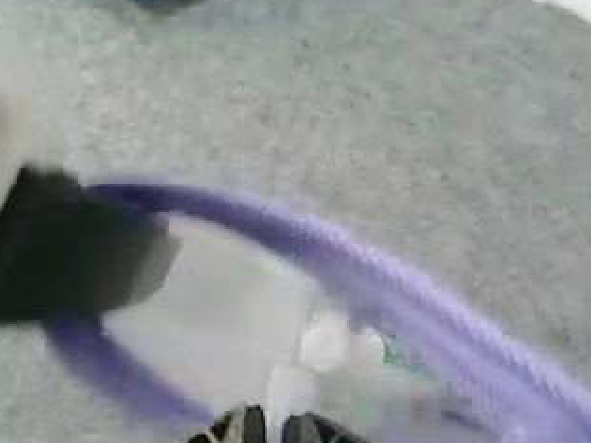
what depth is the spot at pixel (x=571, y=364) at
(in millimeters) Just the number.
339
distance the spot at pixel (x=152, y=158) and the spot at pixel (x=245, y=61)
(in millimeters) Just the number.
95
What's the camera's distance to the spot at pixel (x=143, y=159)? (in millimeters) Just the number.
454
